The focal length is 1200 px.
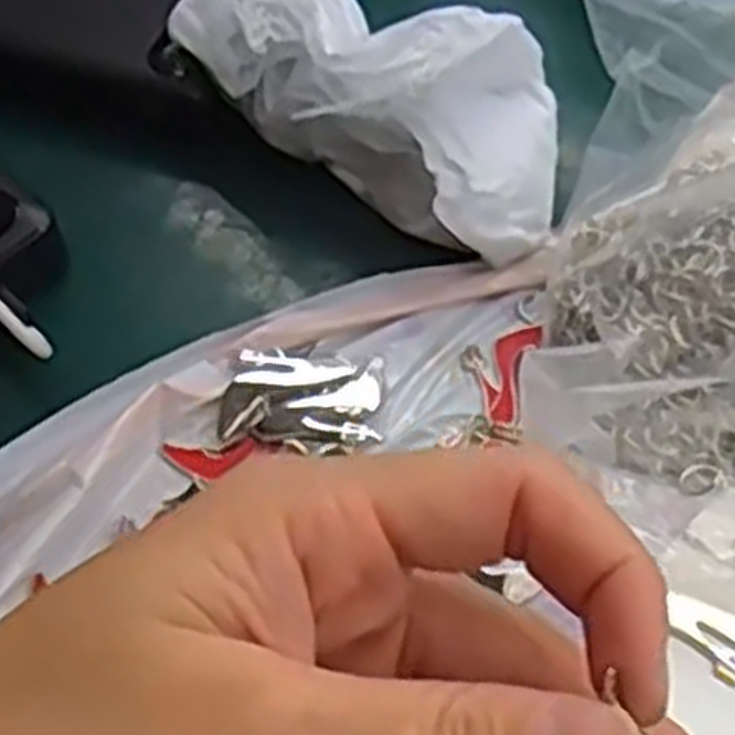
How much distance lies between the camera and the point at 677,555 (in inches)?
12.89

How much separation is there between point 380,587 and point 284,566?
0.018 meters

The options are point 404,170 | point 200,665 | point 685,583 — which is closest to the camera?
point 200,665

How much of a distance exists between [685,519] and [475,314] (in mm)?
105

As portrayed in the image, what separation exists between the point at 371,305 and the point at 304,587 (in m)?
0.227

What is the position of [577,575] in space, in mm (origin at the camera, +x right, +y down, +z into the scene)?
(31, 31, 176)

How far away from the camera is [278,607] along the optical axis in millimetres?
173

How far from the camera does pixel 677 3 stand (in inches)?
15.35

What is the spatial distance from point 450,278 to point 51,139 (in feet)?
0.527

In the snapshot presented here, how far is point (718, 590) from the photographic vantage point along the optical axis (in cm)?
32.6

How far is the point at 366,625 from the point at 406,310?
0.218m

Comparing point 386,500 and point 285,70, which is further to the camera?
point 285,70

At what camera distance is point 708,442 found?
0.350 meters

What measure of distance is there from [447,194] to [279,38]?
0.258 feet

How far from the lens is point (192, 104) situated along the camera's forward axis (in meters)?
0.438

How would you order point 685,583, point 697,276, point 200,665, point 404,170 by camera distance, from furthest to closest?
point 404,170 → point 697,276 → point 685,583 → point 200,665

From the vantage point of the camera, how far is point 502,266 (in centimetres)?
39.9

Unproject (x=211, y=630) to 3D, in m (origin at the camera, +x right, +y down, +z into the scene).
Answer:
(-0.022, 0.037, 0.167)

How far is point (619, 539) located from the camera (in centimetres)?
17.7

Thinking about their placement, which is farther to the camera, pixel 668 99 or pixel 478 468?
pixel 668 99

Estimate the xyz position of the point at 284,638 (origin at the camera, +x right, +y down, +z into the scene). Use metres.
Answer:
(-0.012, 0.039, 0.173)

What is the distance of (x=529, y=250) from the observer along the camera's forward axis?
0.399 m

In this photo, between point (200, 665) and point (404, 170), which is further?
point (404, 170)
